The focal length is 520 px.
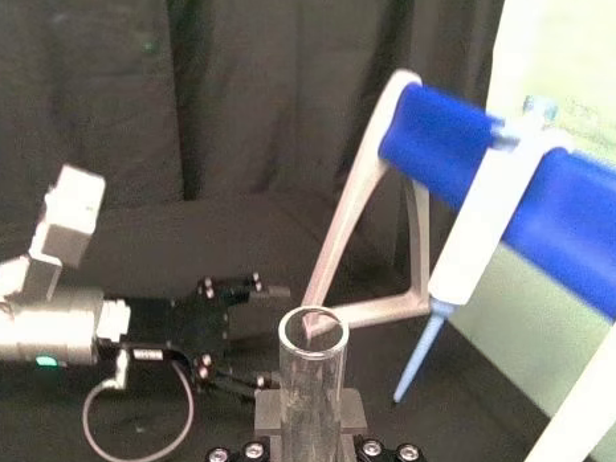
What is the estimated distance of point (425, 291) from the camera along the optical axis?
1.990 feet

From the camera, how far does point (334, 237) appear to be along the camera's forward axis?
0.52 metres

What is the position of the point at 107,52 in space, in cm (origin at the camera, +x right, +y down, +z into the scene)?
(-25.8, -23.1, 65.8)

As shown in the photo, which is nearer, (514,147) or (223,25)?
(514,147)

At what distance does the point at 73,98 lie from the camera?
0.67m

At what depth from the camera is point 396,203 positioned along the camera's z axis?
0.95m

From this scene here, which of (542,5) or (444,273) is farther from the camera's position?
(542,5)

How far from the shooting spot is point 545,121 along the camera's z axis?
31.8 centimetres

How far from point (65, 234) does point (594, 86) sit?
0.70 meters

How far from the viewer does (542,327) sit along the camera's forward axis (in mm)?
864

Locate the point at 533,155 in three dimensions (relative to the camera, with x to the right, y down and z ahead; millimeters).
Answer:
(134, -45, 323)

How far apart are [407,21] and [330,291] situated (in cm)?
41.9

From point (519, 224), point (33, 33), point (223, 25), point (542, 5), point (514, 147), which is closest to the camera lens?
point (514, 147)

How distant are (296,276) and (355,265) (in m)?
0.09

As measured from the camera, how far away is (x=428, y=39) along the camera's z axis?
2.570ft

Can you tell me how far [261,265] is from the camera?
676mm

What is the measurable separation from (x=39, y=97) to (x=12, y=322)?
0.41m

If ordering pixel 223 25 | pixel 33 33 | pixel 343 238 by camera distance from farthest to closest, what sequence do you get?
pixel 223 25 > pixel 33 33 > pixel 343 238

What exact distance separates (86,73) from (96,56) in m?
0.03

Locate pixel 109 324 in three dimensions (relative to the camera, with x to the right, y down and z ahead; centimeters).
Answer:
(-14.5, 6.9, 37.0)

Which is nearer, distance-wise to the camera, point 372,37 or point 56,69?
point 56,69

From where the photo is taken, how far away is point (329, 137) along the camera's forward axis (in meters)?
0.84

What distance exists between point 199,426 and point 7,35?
20.25 inches
